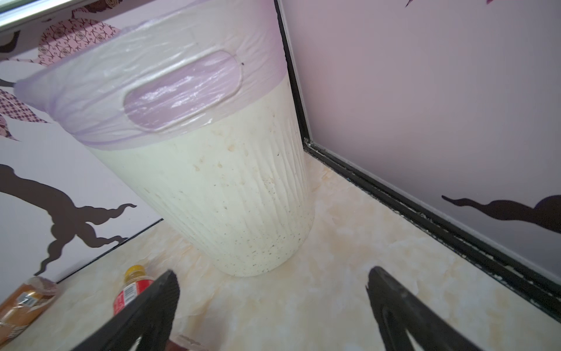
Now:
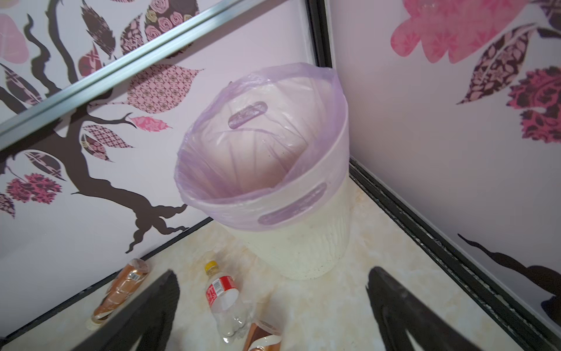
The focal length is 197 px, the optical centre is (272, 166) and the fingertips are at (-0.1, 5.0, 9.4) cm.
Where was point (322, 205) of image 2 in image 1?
[241, 107]
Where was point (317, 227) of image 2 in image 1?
[241, 153]
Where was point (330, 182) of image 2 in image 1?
[243, 63]
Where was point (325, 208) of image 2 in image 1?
[247, 117]
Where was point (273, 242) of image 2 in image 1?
[174, 177]
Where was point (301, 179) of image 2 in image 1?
[178, 15]
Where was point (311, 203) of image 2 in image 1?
[216, 88]
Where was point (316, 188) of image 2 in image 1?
[217, 57]
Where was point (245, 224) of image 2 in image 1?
[111, 126]
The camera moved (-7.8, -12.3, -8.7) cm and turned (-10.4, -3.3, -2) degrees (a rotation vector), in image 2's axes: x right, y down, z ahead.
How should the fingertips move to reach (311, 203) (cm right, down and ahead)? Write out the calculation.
In image 1: (216, 88)
Lens distortion: small
With the camera's turn undone = (216, 88) rotated by (10.4, 3.3, 2) degrees = (227, 43)
Shift in y = 43 - 203 = -160 px
Pixels from centre = 43 - 166 = -123 px
Depth = (focal length * move down - pixels from centre * move ahead) / shift = (197 * (-12.3) - (-123) * (-8.7)) / (-160) = (-2423.1 - 1070.1) / (-160) = -3493.2 / (-160) = 21.8 cm
Right of the camera ≈ 4.3 cm
Down from the camera ≈ 3.8 cm
Offset = (right, down, depth) - fingertips = (4.3, 3.8, 21.8) - (-0.1, 5.0, 9.4) = (4.4, -1.2, 12.4) cm
If I closed now, would that point be between the fingertips? no
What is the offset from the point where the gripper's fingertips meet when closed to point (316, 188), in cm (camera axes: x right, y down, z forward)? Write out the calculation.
In image 1: (217, 57)
Lens distortion: small
With the camera's turn undone = (217, 57) rotated by (10.4, 3.3, 2) degrees = (228, 5)
Shift in y = 5 - 188 = -183 px
Pixels from centre = 5 - 166 = -161 px
Depth = (focal length * move down - pixels from centre * move ahead) / shift = (197 * (-12.3) - (-161) * (-8.7)) / (-183) = (-2423.1 - 1400.7) / (-183) = -3823.8 / (-183) = 20.9 cm
Right of the camera = (x - centre x) * depth / focal length = (316 - 272) * 20.9 / 197 = 4.7 cm
Down from the camera = (y - centre y) * depth / focal length = (188 - 166) * 20.9 / 197 = 2.3 cm
Offset = (right, down, depth) - fingertips = (4.7, 2.3, 20.9) - (-0.1, 5.0, 9.4) = (4.8, -2.7, 11.5) cm
If I closed now, would that point be between the fingertips? no
